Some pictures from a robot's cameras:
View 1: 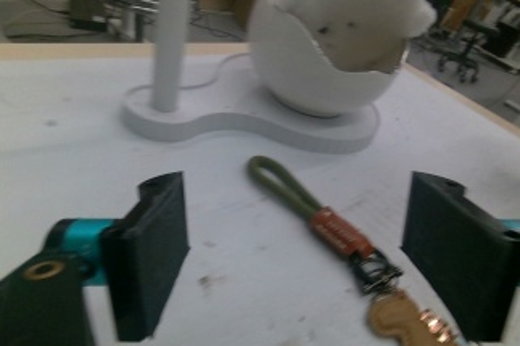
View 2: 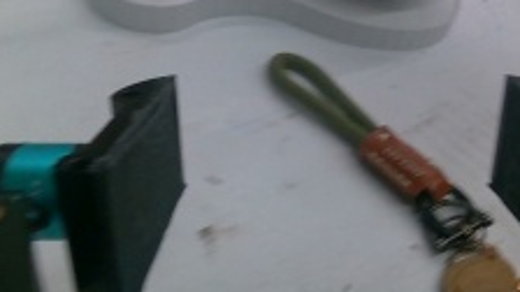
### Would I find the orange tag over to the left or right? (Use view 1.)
right

